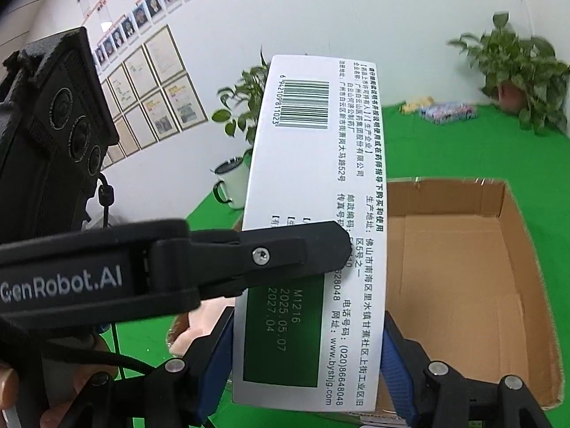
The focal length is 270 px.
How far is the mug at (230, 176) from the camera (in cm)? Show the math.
True size ≈ 12.1 cm
Edges: (230, 207), (231, 158)
Size in pixels = √((231 - 230)² + (207 - 158)²) = 49 px
Depth = focal length · true size / size in pixels = 270 · 12.1 / 49 = 66.7 cm
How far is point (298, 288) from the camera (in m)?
0.105
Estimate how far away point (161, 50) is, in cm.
111.2
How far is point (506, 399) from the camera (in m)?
0.053
